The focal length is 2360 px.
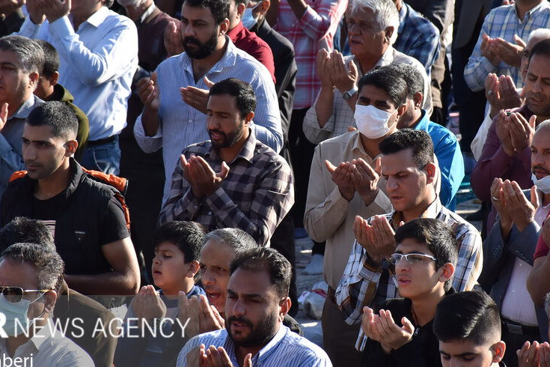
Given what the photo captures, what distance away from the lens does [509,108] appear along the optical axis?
42.7ft

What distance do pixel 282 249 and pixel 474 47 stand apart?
12.4 ft

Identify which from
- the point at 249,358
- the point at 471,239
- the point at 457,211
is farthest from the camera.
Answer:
the point at 457,211

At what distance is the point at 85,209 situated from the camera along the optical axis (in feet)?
36.6

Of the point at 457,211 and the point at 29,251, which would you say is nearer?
the point at 29,251

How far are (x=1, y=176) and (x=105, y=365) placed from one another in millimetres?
2223

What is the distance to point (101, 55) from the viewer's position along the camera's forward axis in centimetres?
1382

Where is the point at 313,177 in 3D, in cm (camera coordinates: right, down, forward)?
(19, -3, 1179)

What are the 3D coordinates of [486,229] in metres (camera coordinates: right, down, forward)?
(1.15, 0.25, 12.81)

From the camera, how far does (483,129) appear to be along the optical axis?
1327 cm

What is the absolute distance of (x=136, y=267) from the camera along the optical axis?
11.2 metres

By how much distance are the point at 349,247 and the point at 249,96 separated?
1173mm

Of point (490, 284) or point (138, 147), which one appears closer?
point (490, 284)

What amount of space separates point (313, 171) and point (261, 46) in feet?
9.52

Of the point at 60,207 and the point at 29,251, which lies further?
the point at 60,207

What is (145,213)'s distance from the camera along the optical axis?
1436cm

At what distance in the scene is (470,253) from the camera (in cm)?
995

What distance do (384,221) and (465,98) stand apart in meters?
8.05

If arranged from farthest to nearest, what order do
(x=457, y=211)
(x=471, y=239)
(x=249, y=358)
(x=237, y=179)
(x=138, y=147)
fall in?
(x=457, y=211)
(x=138, y=147)
(x=237, y=179)
(x=471, y=239)
(x=249, y=358)

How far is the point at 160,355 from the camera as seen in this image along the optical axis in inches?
413

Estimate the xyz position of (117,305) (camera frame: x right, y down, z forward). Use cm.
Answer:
(-72, 56, 1088)

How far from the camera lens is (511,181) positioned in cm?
1026

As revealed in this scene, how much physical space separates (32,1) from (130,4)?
1714 mm
